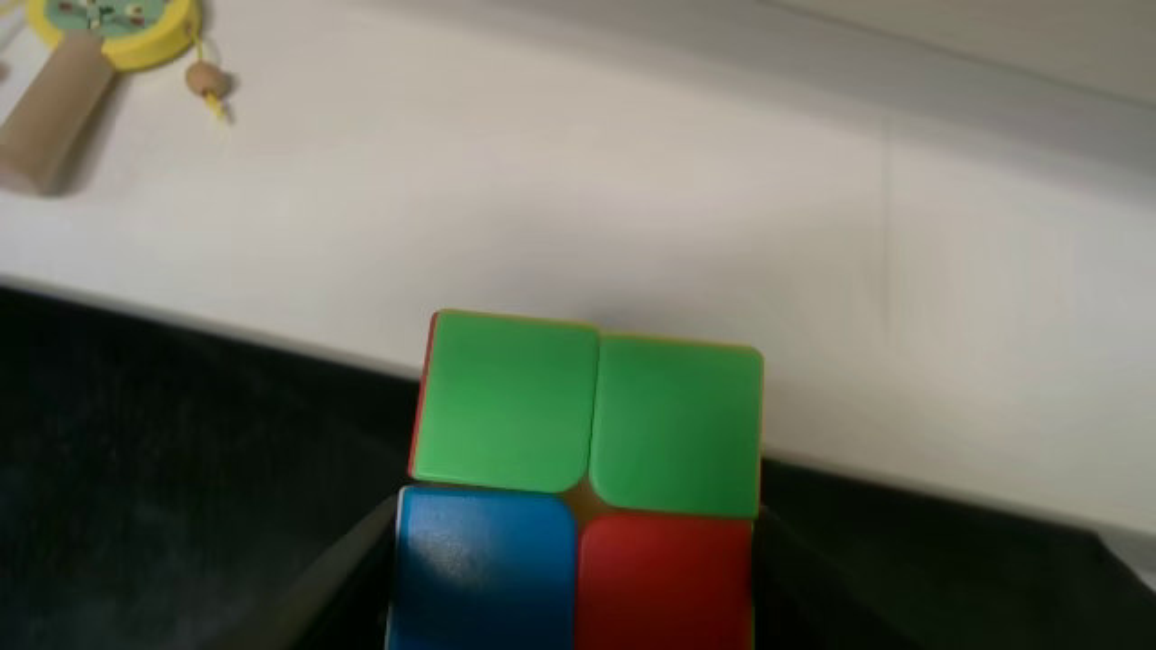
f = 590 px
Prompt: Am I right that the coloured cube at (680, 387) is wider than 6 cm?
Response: no

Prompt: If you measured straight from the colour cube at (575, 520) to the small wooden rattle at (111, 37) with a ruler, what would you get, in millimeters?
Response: 231 mm

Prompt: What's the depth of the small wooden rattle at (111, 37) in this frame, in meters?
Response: The small wooden rattle at (111, 37) sits about 0.199 m away.

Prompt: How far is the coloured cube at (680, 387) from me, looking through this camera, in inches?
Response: 3.6 in, roughly.

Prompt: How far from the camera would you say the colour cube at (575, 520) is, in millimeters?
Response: I'd estimate 88 mm.

